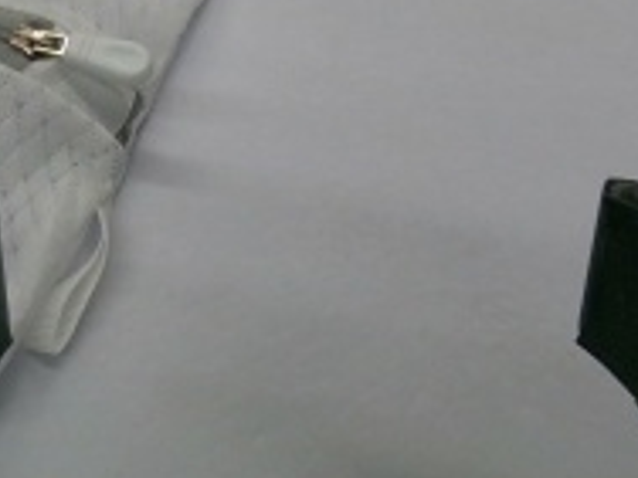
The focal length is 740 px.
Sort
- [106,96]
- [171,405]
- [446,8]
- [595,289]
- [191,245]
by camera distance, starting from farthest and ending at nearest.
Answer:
[446,8]
[106,96]
[191,245]
[171,405]
[595,289]

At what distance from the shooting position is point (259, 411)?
14.0 centimetres

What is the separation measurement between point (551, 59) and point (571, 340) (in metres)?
0.09

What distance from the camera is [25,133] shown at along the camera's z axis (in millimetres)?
175

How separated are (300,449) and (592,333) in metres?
0.06

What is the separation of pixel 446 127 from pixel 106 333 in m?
0.10

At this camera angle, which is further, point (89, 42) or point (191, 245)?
point (89, 42)

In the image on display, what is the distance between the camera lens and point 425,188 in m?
0.17

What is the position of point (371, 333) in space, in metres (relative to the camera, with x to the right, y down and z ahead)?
(0.010, 0.019, 0.150)

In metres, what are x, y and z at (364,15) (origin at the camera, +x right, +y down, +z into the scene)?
(0.013, -0.065, 0.211)

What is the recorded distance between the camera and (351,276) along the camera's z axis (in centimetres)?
15.8

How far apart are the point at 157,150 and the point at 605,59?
122mm

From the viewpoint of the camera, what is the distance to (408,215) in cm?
16.8

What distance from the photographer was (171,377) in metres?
0.14

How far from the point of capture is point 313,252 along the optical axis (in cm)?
16.2

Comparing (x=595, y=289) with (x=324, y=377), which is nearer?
(x=595, y=289)

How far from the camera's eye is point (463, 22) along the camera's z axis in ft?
0.69

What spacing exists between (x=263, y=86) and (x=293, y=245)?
5.3 centimetres

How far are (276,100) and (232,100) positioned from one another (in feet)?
0.04

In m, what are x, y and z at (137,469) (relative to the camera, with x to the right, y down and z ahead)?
(-0.033, 0.041, 0.132)

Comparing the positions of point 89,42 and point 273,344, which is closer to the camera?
point 273,344

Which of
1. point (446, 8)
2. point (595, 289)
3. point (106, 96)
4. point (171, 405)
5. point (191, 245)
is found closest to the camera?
point (595, 289)

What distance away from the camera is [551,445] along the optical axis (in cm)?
13.8
